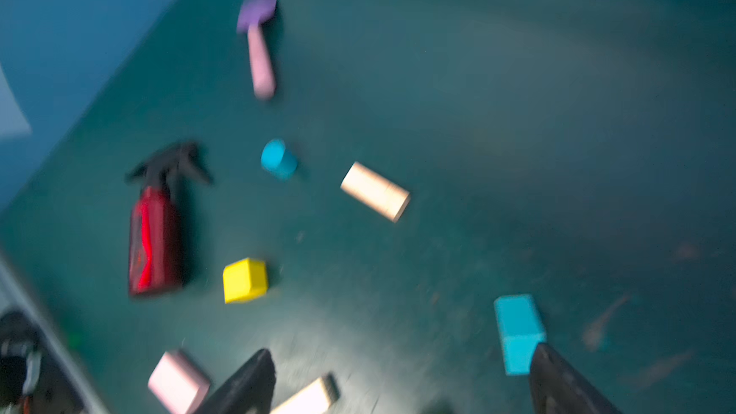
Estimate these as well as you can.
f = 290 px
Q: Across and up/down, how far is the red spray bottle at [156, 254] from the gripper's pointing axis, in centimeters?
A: Left by 26.8cm, then down by 11.0cm
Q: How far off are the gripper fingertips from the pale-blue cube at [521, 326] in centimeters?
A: Around 18.2cm
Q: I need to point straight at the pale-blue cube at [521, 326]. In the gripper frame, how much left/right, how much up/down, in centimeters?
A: Right by 10.5cm, then down by 10.7cm
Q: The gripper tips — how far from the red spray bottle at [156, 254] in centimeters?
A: Around 35.3cm
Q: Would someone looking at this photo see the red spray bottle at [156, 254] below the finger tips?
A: No
